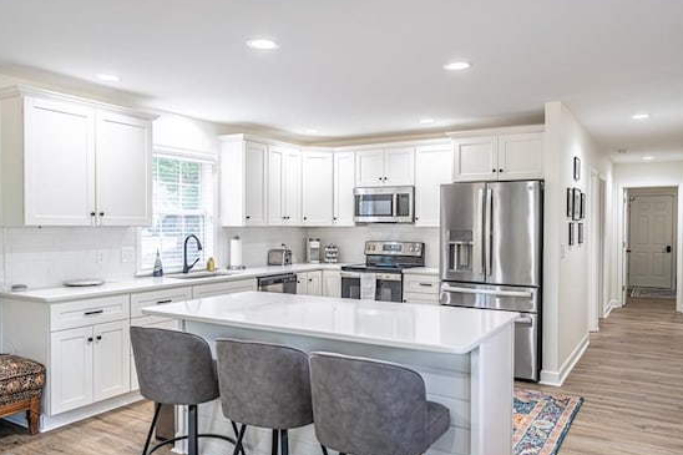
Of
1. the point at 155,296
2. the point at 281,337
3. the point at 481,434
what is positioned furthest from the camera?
the point at 155,296

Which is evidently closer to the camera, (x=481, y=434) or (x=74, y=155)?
(x=481, y=434)

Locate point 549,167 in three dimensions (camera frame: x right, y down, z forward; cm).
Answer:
(182, -53, 461)

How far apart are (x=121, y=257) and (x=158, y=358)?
90.3 inches

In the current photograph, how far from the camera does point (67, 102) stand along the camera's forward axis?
3.92 meters

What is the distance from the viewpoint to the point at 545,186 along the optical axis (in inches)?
182

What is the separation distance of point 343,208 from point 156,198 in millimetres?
2297

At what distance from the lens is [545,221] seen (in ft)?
15.2

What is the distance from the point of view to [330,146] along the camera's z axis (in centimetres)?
686

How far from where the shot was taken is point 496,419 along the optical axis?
250cm

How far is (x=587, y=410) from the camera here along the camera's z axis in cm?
394

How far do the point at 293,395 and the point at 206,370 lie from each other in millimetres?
556

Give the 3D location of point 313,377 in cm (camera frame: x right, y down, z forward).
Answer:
(-11, 60, 211)

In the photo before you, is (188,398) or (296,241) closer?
(188,398)

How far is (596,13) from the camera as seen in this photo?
2632 millimetres

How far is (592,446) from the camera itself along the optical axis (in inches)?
129

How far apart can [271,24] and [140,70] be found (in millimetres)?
1351

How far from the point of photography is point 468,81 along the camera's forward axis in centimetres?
392

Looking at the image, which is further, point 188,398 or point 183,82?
point 183,82

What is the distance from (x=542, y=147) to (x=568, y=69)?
1385 mm

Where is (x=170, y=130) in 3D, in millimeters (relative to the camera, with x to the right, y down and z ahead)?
(-1638, -930, 5094)

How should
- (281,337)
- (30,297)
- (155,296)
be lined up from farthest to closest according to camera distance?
(155,296)
(30,297)
(281,337)

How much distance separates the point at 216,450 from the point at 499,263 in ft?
9.43
